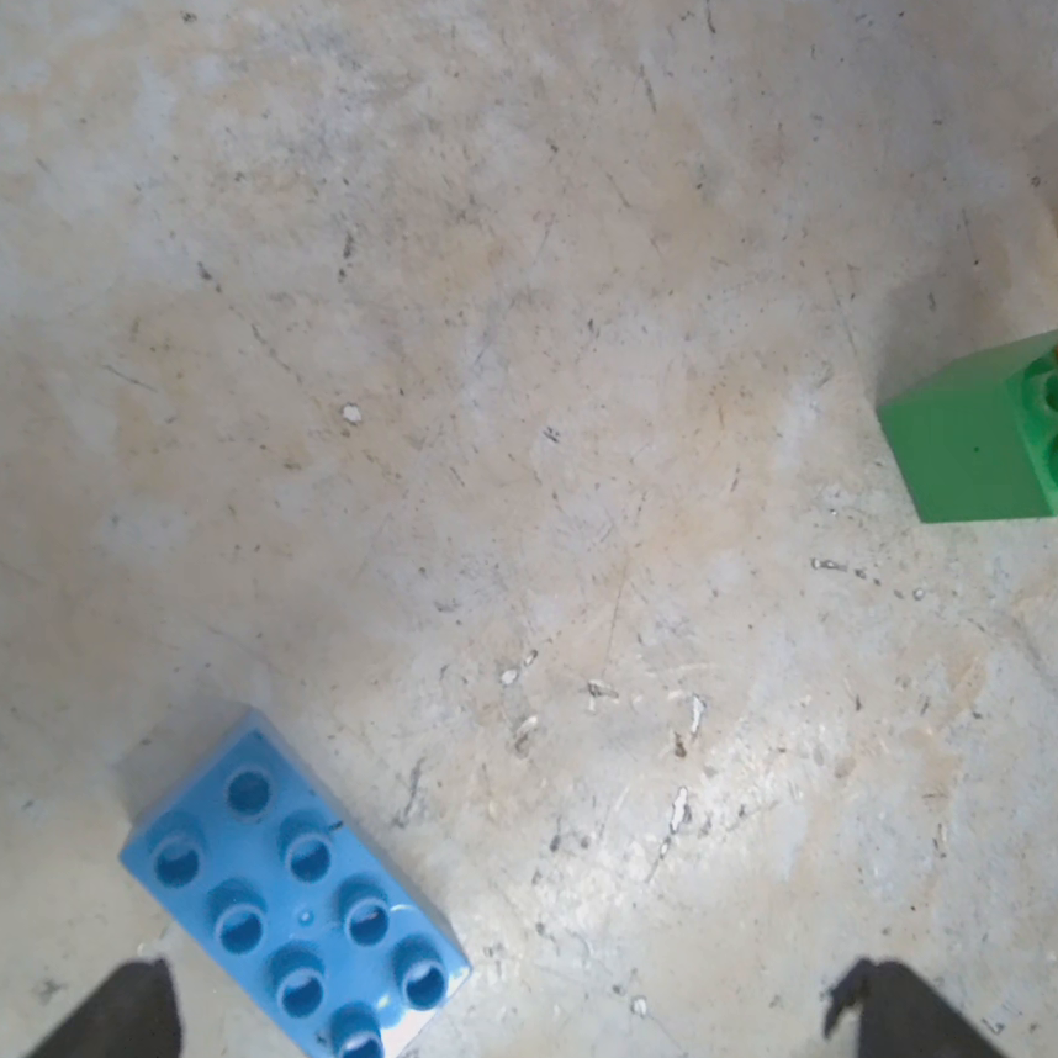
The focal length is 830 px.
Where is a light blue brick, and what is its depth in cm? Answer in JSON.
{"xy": [295, 911], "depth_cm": 15.3}
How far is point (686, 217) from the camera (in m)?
0.20
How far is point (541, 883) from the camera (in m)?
0.18
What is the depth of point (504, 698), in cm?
18.1
